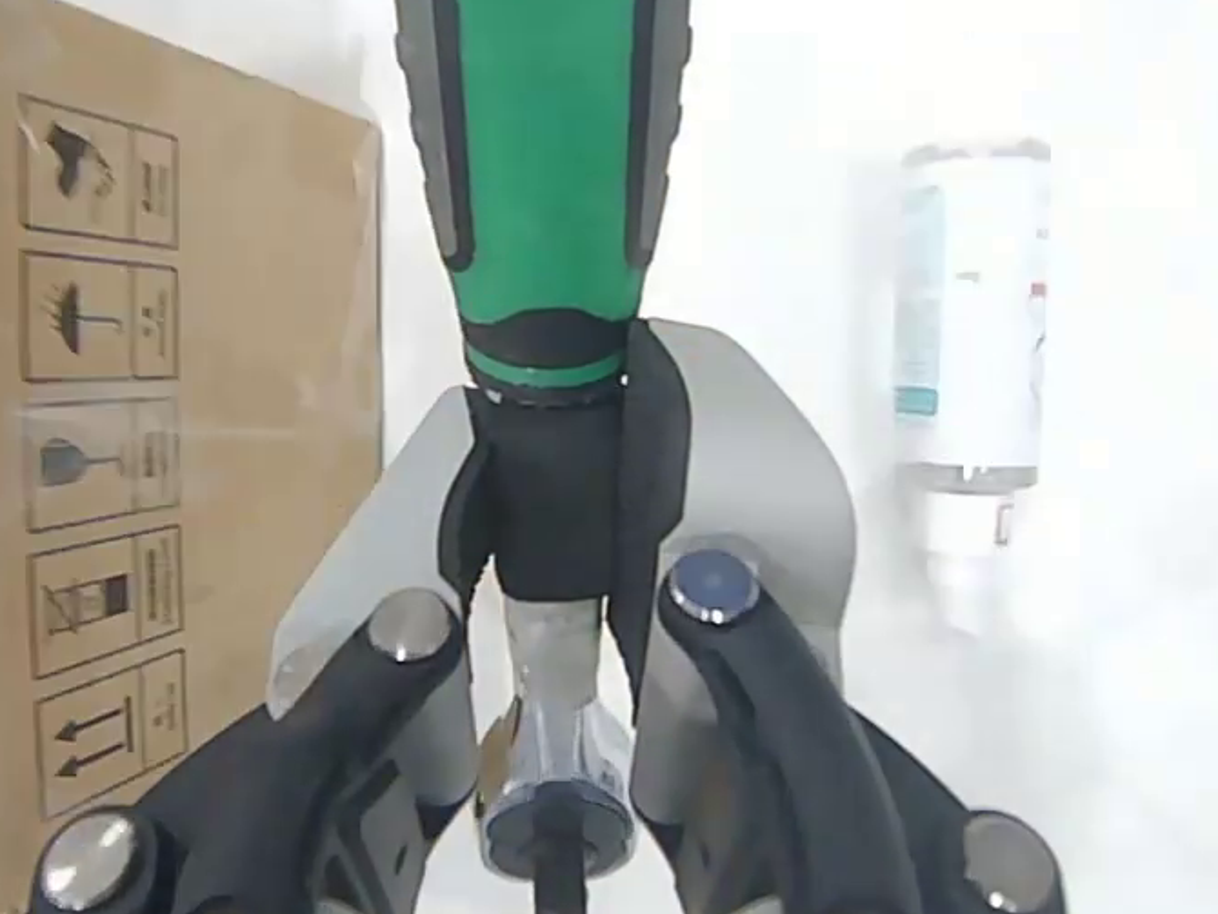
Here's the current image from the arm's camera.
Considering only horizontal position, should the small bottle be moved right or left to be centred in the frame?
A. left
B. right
A
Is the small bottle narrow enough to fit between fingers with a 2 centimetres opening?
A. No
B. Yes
A
